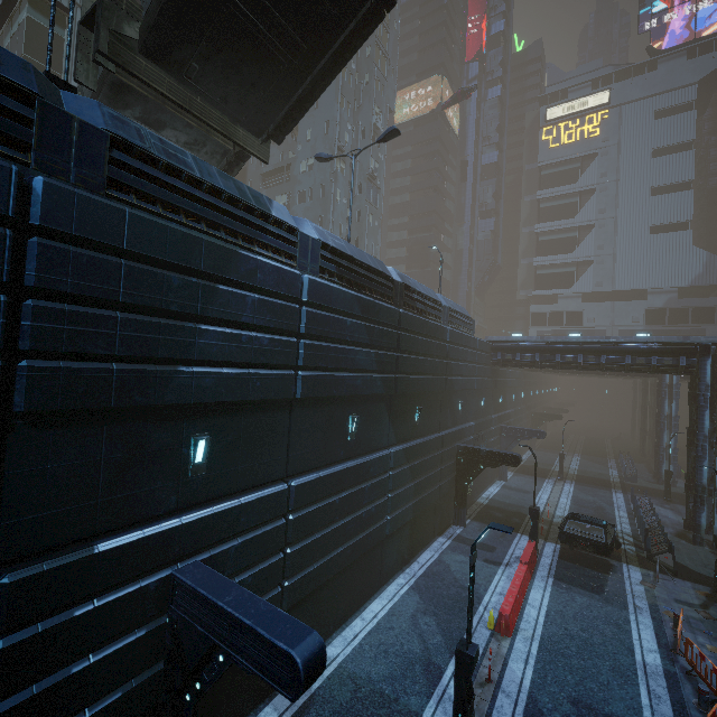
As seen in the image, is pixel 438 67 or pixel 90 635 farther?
pixel 438 67

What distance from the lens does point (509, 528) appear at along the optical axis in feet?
28.4

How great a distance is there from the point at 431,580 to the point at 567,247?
2490 inches

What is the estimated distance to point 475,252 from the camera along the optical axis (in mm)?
64500

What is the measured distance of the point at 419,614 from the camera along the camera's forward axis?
13766mm

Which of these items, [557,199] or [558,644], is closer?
[558,644]

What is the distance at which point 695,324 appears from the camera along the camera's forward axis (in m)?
51.5

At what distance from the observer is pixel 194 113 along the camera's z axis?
11000mm

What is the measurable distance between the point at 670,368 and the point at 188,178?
91.5 feet

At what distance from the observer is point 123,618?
659cm

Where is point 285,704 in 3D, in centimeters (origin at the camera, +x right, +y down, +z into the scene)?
(-201, 946, 981)

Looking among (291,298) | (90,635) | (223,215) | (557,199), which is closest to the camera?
(90,635)

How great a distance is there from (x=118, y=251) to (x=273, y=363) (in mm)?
4205

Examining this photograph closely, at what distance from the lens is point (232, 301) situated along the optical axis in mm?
8297

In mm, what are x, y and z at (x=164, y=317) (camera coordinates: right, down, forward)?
(-3916, -824, 7223)

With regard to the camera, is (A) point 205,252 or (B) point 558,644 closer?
(A) point 205,252

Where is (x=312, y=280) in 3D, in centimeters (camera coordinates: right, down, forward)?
(-137, -229, 1055)

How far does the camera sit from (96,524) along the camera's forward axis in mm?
6367

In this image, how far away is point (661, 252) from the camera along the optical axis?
2135 inches

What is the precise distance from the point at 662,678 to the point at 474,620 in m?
5.74

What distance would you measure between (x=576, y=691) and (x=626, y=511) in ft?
66.8

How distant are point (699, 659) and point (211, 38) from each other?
82.1ft

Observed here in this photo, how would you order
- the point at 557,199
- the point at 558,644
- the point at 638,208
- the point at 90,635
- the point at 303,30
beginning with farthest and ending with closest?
the point at 557,199
the point at 638,208
the point at 558,644
the point at 303,30
the point at 90,635
